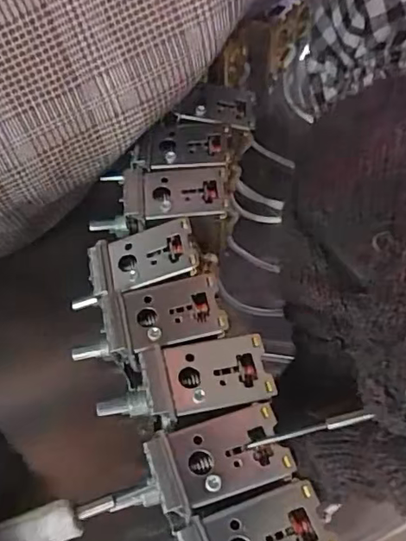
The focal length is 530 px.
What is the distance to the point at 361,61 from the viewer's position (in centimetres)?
20.8

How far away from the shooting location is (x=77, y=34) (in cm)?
17.5

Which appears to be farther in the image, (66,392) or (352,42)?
(66,392)

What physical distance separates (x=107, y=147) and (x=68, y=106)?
0.022 metres

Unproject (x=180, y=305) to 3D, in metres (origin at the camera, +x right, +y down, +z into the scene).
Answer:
(-0.007, 0.012, 0.172)

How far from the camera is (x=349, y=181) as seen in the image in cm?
16.4

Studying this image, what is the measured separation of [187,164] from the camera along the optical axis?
207 mm

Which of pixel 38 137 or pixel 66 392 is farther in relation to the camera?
pixel 66 392

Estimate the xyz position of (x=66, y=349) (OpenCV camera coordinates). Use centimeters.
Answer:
(-7.5, 4.3, 28.1)

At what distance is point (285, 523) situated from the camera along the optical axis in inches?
5.38

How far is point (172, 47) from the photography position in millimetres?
188

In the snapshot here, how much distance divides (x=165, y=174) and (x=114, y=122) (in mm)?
26

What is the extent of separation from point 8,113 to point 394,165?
12.0 cm

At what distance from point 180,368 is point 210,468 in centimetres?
3.1

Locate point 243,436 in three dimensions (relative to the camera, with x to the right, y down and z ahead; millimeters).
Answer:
(11, 47, 149)

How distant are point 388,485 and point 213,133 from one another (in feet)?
0.469

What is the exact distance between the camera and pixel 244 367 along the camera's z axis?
16.2 cm

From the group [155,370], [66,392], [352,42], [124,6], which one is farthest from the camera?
[66,392]

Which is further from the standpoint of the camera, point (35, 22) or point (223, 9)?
point (223, 9)

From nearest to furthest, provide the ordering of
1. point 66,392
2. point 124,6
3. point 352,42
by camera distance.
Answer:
point 124,6 < point 352,42 < point 66,392

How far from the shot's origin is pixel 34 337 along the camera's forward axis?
274mm

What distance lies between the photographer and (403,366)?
0.124 meters
